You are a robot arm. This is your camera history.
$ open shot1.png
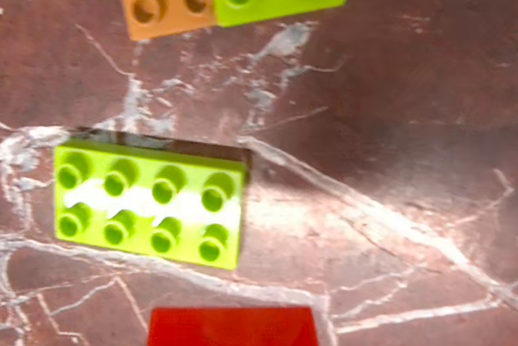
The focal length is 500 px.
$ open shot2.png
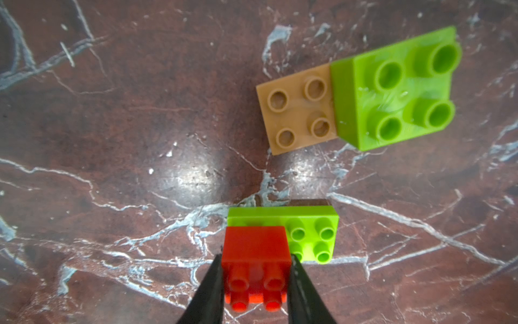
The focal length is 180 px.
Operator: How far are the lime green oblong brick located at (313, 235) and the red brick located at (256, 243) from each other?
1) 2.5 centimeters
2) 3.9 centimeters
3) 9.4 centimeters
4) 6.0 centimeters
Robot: 2
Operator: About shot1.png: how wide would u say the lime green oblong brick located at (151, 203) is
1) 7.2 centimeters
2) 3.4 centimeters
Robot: 2
